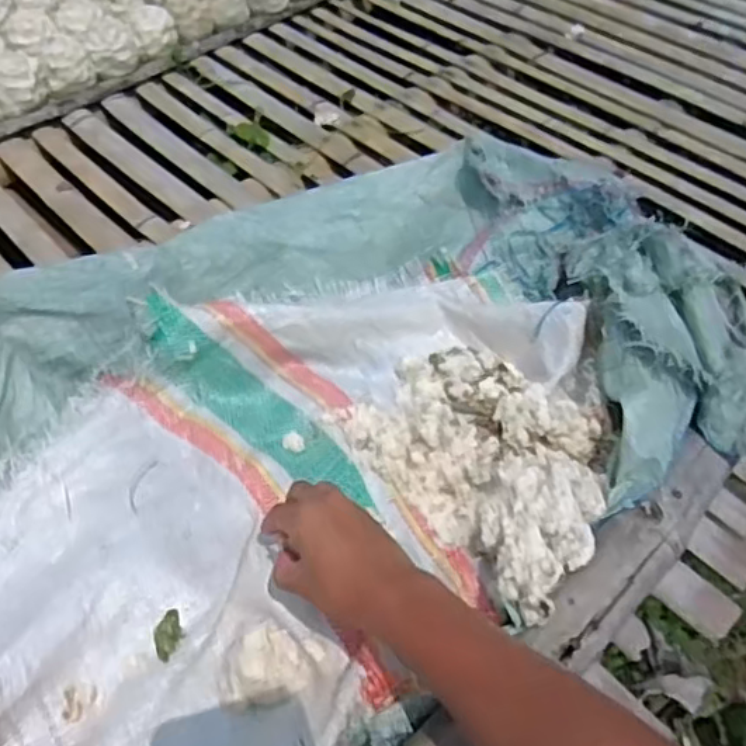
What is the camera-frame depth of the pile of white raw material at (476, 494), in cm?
70.7
